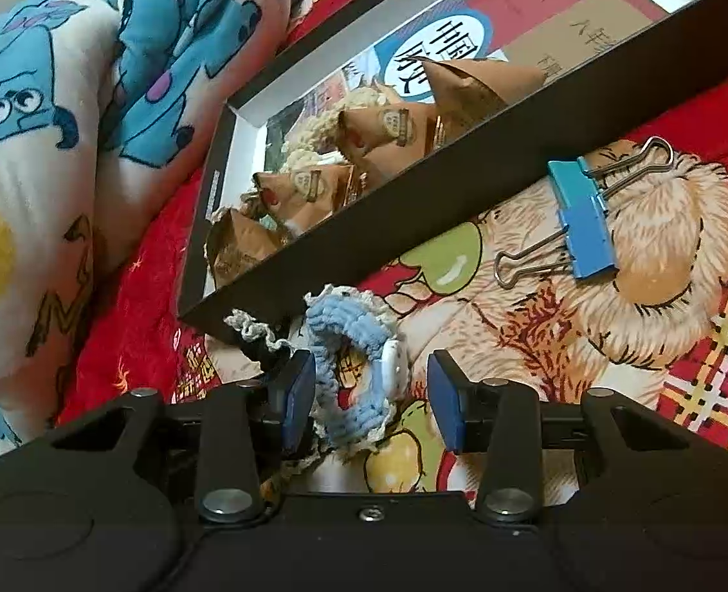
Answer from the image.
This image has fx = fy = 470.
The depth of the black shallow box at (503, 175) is 178 millimetres.
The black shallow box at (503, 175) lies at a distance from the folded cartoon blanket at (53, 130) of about 369 millimetres.
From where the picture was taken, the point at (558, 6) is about 213 millimetres away.
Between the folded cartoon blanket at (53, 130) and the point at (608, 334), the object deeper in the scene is the folded cartoon blanket at (53, 130).
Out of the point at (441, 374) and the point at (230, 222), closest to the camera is the point at (441, 374).
